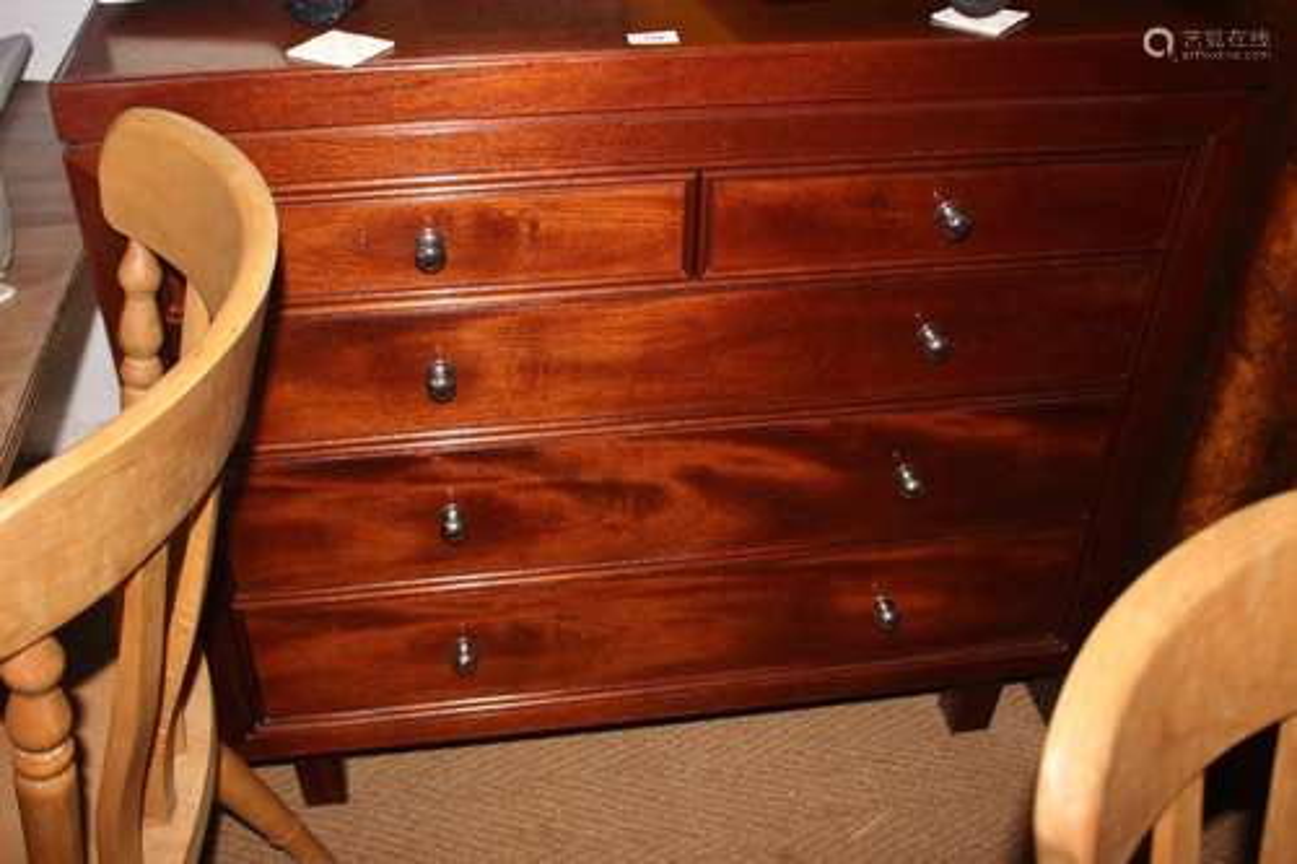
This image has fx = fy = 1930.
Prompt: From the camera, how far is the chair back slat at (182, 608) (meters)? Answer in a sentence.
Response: The distance from the camera to the chair back slat at (182, 608) is 1.438 meters.

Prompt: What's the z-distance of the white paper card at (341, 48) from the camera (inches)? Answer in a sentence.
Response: The camera is separated from the white paper card at (341, 48) by 62.2 inches.

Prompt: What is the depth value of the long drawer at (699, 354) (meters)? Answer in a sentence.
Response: The distance between the lens and the long drawer at (699, 354) is 1.751 meters.

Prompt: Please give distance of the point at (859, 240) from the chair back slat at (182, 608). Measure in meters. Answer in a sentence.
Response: The point at (859, 240) and the chair back slat at (182, 608) are 0.672 meters apart.

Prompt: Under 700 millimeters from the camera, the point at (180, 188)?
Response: no

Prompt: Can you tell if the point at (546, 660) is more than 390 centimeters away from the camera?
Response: no

